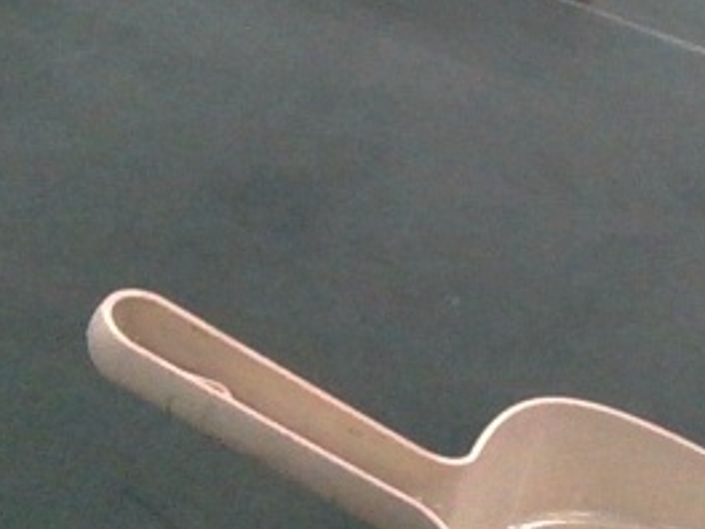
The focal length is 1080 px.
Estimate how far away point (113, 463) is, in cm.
42.1
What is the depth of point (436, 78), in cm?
100.2
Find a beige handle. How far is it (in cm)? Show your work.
Location: (153, 348)
Endpoints: (94, 315), (442, 509)
Size in pixels = sqrt((442 - 94)**2 + (509 - 315)**2) = 398 px
Physical size ~ 12.8 cm
Distance from the camera = focal length * physical size / size in pixels = 1080 * 12.8 / 398 = 34.7 cm
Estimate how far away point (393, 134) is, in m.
0.845
